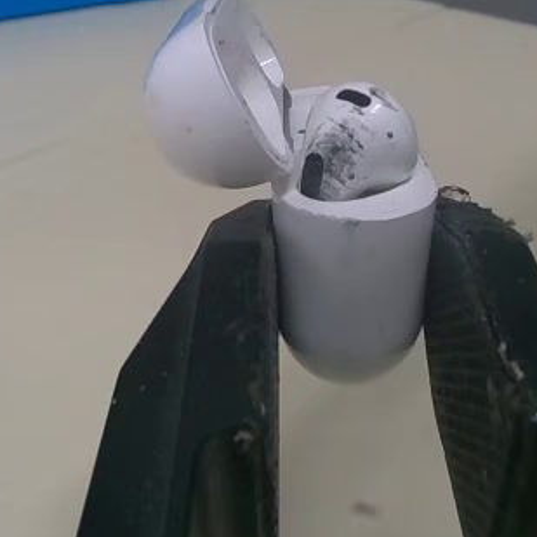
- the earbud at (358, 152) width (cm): 1.4
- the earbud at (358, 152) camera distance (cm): 7.9
